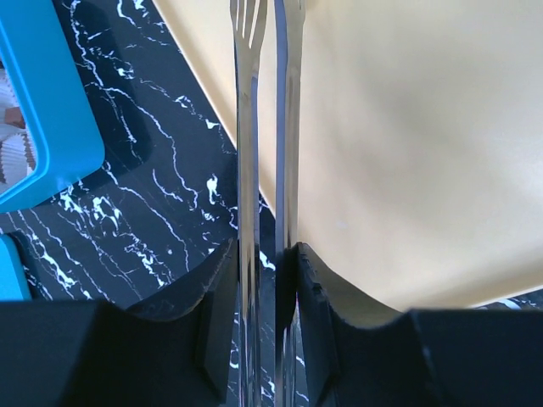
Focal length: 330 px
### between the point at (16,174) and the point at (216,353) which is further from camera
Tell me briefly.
The farther one is the point at (16,174).

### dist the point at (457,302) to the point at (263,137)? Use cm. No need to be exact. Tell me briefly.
Straight line: 16 centimetres.

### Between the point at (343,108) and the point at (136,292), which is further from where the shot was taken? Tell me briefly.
That's the point at (136,292).

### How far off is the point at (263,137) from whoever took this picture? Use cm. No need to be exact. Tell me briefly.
I'd say 23 centimetres.

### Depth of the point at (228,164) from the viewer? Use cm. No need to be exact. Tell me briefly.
Looks like 25 centimetres.

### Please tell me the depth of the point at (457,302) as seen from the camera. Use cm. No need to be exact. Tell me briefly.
The point at (457,302) sits about 19 centimetres away.

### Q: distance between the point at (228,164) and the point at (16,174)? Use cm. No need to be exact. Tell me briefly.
approx 25 centimetres

